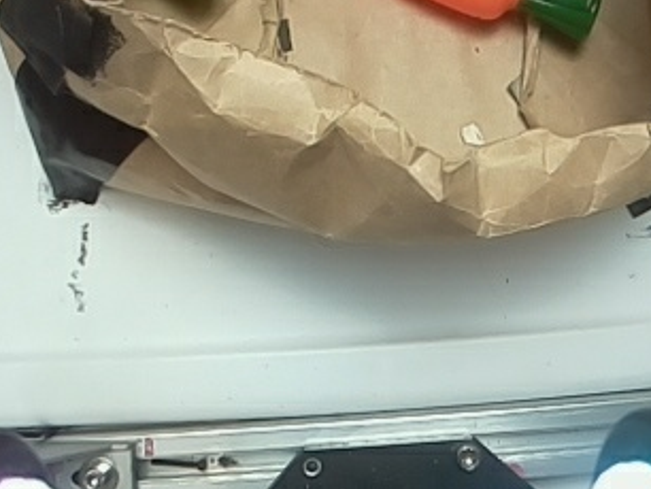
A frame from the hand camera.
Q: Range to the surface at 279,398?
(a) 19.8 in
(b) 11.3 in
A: b
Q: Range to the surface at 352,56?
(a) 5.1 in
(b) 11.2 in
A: b
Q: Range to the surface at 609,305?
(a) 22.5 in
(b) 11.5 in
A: b
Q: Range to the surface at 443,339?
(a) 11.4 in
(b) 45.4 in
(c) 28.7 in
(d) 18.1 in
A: a
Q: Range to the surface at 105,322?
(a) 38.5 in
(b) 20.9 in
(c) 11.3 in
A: c
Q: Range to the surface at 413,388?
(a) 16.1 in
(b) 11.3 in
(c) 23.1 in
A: b
